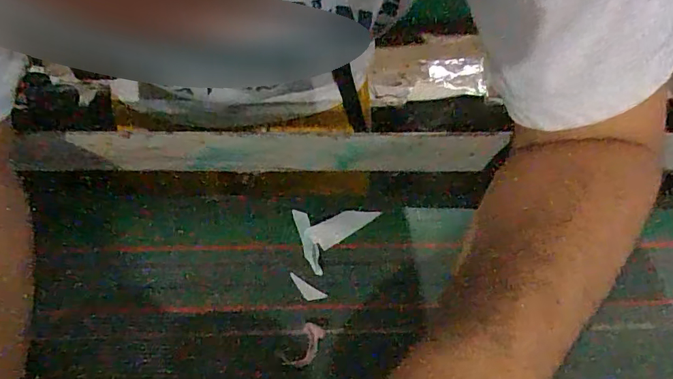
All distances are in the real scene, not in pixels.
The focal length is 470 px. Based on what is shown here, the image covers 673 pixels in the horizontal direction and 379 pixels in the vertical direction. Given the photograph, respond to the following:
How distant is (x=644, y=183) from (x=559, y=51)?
9.5 centimetres

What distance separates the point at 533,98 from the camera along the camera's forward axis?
28.0 cm

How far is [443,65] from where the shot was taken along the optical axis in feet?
1.124

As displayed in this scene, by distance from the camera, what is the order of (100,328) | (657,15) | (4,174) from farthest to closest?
(4,174) → (100,328) → (657,15)

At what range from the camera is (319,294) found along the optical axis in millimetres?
294

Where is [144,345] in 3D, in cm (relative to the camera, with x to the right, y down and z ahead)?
(-11.2, 9.1, 27.6)

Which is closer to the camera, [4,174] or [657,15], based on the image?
[657,15]

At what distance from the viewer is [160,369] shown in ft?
0.886

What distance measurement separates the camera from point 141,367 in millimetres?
268

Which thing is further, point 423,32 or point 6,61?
point 423,32

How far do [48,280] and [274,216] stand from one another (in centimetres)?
14.2

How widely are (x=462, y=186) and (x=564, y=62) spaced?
107 millimetres

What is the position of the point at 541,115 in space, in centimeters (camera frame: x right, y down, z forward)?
(12.2, -4.4, 28.1)

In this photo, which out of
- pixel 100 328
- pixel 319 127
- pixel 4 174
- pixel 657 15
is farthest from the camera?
pixel 319 127

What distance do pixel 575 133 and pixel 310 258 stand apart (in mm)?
187

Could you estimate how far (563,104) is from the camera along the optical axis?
271mm

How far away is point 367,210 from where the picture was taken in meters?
0.346

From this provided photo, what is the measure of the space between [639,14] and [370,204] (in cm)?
19.7

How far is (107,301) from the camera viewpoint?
0.925ft

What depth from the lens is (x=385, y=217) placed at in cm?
34.2

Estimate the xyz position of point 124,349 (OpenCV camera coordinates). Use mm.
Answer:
(-121, 92, 271)

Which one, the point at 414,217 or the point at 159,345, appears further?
the point at 414,217
